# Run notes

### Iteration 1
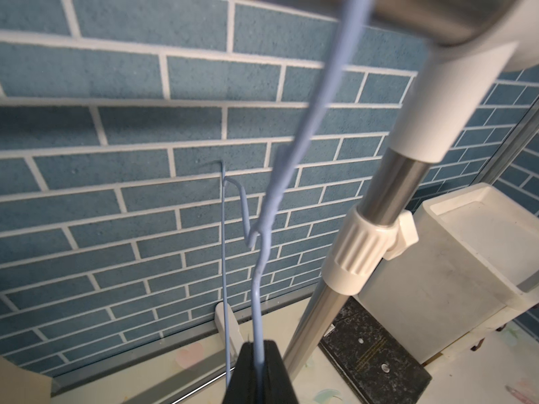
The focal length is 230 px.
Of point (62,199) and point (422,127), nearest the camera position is point (422,127).
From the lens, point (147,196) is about 272 millimeters away.
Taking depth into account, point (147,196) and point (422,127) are 277 millimeters apart.

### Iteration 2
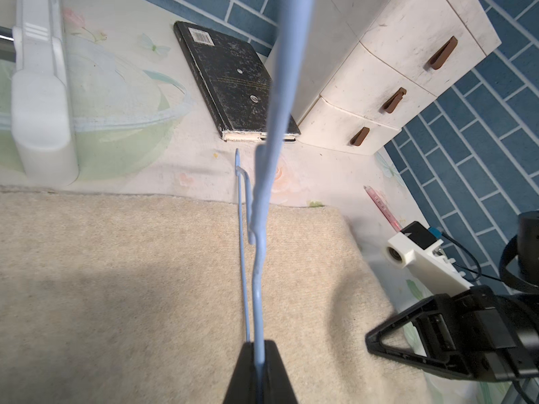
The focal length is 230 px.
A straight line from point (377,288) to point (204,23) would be 543 millimeters long.
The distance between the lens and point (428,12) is 306 millimeters.
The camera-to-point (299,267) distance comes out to 243 millimeters.
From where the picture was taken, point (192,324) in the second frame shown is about 167 millimeters away.
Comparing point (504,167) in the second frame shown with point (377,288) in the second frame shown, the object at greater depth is point (504,167) in the second frame shown.
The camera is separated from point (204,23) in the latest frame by 470 millimeters.
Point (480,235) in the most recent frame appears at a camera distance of 540 millimeters.
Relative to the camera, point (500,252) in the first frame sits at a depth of 426 millimeters.
